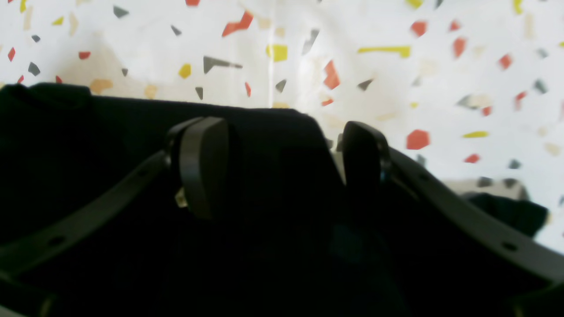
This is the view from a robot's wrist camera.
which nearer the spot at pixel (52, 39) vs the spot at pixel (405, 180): spot at pixel (405, 180)
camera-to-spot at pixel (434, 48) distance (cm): 13.4
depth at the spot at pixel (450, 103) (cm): 13.8
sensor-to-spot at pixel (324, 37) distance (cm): 13.7
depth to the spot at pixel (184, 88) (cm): 14.6
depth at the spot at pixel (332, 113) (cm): 14.3
